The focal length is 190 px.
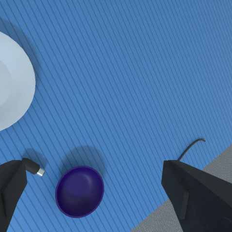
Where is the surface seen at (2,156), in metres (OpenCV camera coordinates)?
(-0.190, 0.069, 0.294)

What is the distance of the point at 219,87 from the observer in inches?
21.77

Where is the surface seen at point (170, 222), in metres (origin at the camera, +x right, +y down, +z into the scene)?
(0.368, 0.739, 1.400)

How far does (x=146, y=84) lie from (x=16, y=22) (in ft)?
0.94

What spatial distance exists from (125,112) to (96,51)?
139mm

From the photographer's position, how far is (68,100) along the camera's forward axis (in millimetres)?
352

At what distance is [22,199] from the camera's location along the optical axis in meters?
0.31

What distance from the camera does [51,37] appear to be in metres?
0.34

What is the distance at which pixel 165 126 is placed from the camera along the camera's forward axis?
0.46 metres

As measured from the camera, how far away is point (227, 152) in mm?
1691

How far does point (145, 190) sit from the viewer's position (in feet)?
1.42

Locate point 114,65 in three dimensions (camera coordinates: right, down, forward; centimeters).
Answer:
(-0.6, -10.5, 40.1)

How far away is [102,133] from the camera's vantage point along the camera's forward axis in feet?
1.26

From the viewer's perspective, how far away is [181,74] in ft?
1.61

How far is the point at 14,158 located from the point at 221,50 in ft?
1.88
